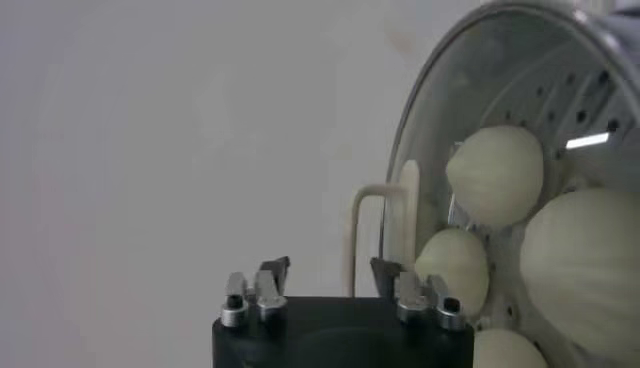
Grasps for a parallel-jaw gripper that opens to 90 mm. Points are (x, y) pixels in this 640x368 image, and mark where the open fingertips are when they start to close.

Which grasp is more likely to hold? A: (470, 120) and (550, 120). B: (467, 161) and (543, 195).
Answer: B

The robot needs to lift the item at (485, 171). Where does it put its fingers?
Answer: [[486, 235], [490, 122]]

